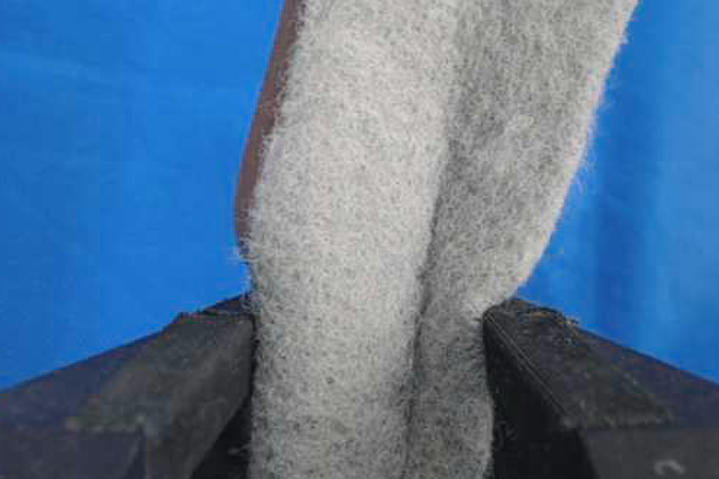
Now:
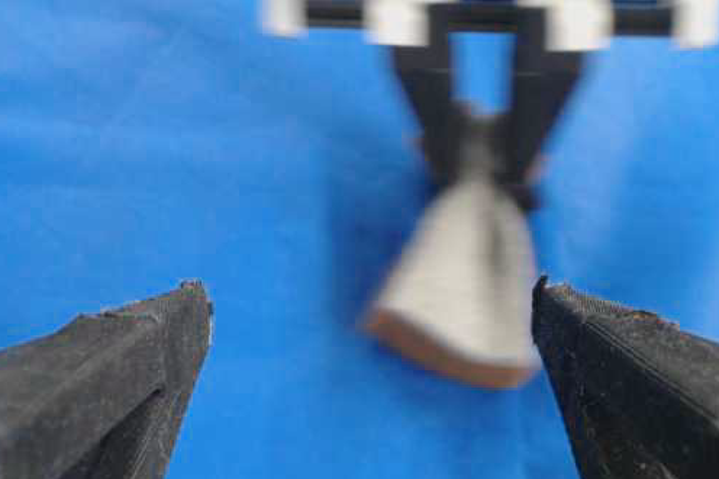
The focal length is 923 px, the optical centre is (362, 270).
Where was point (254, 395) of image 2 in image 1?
hidden
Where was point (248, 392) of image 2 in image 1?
hidden
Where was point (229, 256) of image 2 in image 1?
hidden
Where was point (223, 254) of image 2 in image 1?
hidden
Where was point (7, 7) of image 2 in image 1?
out of view
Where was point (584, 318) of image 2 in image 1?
on the gripper
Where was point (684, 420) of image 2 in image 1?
on the gripper
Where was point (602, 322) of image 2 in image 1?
on the gripper
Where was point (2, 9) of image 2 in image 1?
out of view
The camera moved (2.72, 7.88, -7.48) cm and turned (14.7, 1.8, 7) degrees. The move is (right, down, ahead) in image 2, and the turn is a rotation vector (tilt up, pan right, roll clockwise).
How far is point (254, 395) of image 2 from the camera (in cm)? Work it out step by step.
Match in image 1: hidden, so can't triangulate
Depth: about 31.7 cm
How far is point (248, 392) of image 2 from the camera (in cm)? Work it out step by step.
Match in image 1: hidden, so can't triangulate
Depth: about 31.8 cm
